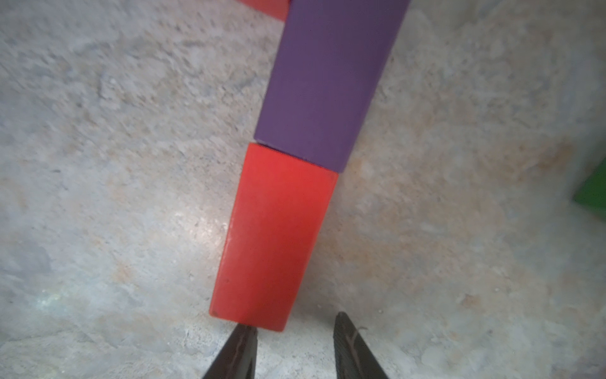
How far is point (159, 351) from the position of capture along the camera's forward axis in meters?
0.101

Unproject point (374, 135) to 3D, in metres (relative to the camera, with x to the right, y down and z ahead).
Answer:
(0.030, -0.022, 0.080)

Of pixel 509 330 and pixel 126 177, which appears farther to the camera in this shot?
pixel 509 330

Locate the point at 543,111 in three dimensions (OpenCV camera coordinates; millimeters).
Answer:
(93, -30, 79)

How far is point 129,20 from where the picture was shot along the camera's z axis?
0.070m

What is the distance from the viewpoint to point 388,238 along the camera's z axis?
9.0 centimetres

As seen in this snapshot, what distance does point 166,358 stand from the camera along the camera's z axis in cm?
10.2

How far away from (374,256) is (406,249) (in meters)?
0.014

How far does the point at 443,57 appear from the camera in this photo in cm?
7.5

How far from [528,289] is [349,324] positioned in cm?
8.8

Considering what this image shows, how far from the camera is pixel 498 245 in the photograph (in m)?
0.092

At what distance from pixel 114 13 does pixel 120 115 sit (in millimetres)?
30

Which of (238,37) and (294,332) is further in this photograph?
(294,332)

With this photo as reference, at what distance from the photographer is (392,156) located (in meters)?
0.082

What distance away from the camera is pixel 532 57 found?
0.075 m

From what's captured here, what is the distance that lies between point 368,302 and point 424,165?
0.198 ft

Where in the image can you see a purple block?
(327,78)

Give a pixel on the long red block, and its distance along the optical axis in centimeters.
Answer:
[275,236], 7.2 centimeters
